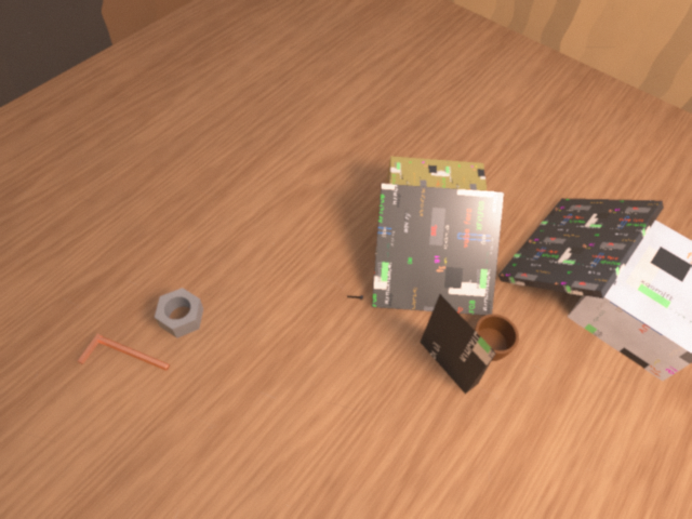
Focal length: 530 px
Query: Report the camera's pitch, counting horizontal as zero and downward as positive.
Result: 57 deg
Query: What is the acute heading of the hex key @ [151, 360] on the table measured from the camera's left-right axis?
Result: 21 deg
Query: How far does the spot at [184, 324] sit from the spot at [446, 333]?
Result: 24 cm
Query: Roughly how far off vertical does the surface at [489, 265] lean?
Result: 52 deg
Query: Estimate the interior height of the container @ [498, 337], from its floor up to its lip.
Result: 2 cm
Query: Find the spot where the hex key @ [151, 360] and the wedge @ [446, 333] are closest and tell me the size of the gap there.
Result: 24 cm
